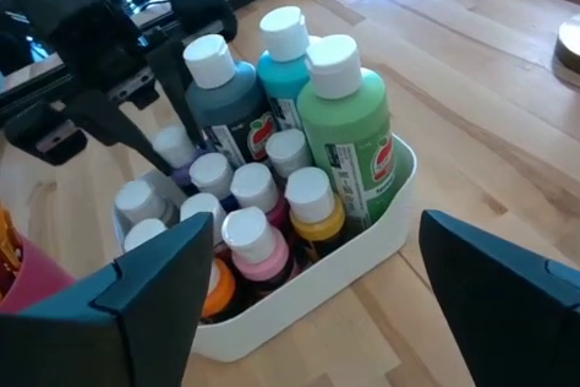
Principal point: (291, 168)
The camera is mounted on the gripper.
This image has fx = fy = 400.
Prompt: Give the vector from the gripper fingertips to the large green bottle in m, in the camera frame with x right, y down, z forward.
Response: (0.017, -0.050, 0.100)

